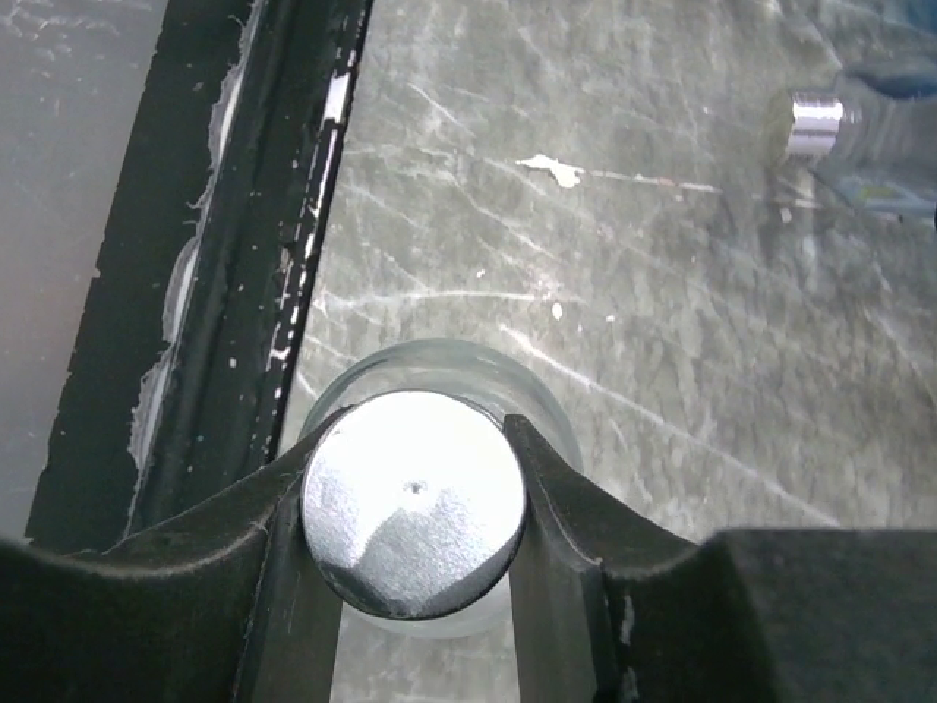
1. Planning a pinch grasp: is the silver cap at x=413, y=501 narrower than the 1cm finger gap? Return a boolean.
False
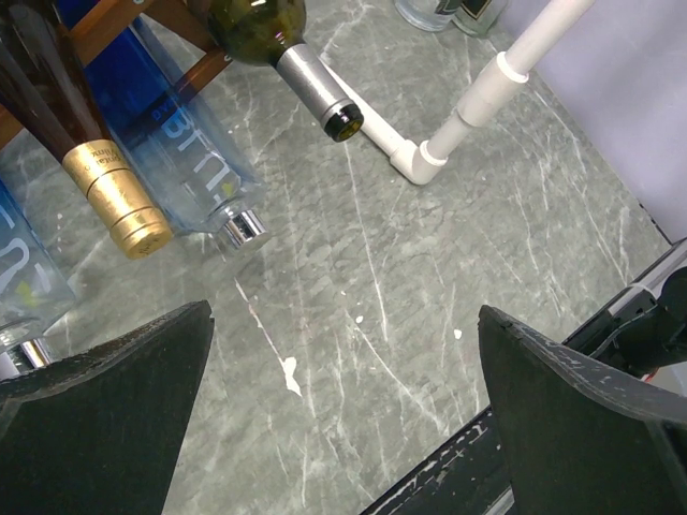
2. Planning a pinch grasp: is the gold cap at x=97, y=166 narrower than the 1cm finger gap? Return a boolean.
False
